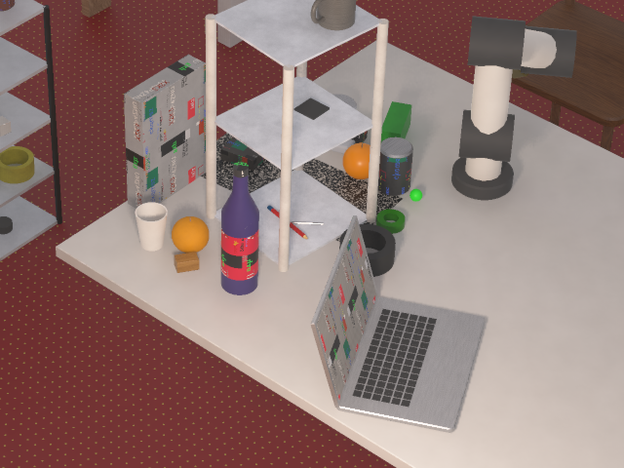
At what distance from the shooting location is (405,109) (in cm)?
452.8

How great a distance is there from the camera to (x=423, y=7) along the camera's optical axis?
251.67 inches

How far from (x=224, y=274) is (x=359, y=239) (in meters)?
0.30

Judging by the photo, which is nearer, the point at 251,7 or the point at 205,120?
the point at 251,7

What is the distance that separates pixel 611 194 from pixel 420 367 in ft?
2.40

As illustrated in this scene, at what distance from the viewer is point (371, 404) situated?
12.618 ft

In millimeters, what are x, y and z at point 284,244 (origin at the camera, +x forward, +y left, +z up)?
(4113, 57, -21)

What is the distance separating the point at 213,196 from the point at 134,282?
27.0 centimetres

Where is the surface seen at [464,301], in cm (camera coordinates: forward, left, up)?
(410.5, -31.1, -13.8)

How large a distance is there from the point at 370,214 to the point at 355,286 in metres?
0.36

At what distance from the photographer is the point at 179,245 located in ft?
13.66

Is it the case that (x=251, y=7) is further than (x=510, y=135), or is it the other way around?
(x=510, y=135)

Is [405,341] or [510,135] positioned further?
[510,135]

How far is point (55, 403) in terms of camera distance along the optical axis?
4946 mm

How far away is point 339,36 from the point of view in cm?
394.0

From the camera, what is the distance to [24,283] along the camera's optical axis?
5292mm

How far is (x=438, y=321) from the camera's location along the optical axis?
13.247 feet
